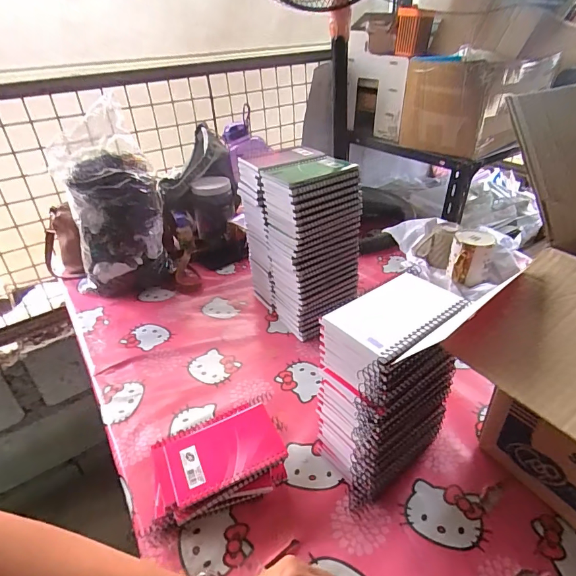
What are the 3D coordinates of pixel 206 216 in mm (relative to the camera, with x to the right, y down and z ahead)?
(-202, -178, 993)

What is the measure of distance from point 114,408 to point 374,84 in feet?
3.57

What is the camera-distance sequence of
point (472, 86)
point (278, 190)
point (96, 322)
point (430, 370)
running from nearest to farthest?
point (430, 370) → point (278, 190) → point (96, 322) → point (472, 86)

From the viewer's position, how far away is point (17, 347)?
103.6 centimetres

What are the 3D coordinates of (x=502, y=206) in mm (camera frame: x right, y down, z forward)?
(664, -252, 1237)

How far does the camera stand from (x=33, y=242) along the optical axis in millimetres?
974

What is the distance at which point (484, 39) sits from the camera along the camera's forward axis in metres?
0.96

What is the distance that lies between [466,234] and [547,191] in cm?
46.1

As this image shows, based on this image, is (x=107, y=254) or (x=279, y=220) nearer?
(x=279, y=220)

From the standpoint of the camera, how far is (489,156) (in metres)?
1.02

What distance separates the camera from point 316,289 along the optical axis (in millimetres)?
675

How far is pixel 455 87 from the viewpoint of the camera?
0.93m

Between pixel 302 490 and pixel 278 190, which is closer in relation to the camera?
pixel 302 490

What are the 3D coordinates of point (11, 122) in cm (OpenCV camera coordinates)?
(-58.0, -34.8, 83.9)

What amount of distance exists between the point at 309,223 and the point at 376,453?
0.33 metres

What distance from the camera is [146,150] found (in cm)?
104.7

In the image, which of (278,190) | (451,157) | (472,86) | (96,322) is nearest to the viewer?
(278,190)

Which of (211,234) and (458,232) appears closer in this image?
(458,232)

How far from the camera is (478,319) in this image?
0.34 meters

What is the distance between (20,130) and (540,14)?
1.13 metres

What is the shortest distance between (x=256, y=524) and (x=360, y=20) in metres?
1.25

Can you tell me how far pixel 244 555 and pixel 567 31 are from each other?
125.2 centimetres

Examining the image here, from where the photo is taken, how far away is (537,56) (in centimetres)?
96.0
